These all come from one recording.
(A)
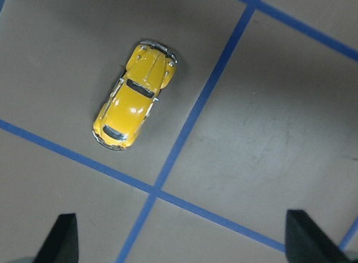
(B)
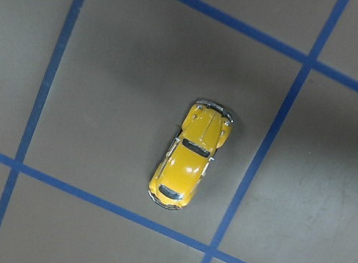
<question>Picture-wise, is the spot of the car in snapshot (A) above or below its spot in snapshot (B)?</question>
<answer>above</answer>
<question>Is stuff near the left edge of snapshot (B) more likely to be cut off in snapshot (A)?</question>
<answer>yes</answer>
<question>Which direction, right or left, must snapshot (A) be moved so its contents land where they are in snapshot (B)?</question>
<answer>right</answer>
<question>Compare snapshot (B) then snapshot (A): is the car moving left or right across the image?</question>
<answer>left</answer>
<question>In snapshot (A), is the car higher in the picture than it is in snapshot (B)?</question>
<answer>yes</answer>
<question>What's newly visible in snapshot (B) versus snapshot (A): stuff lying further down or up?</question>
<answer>up</answer>
